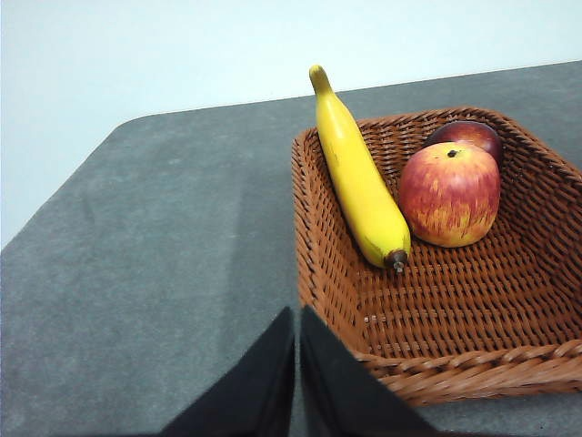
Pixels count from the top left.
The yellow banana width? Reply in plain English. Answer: From the image, the width of the yellow banana is estimated at 1.5 inches.
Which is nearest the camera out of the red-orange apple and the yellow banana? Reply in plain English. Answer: Comparing the red-orange apple with the yellow banana, the nearer to the camera is the red-orange apple.
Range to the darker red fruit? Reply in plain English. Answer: The camera is separated from the darker red fruit by 12.9 inches.
